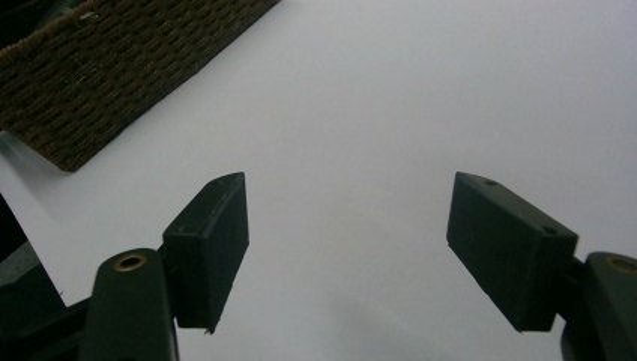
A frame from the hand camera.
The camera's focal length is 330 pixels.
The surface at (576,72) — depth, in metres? Approximately 0.242 metres.
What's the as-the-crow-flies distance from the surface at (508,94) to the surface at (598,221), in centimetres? Approximately 11.4 centimetres.
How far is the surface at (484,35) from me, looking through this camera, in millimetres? Approximately 298 millimetres.
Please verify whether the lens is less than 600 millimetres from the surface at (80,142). Yes.
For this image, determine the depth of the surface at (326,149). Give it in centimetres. Approximately 26.9 centimetres.
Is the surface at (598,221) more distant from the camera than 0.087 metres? Yes.
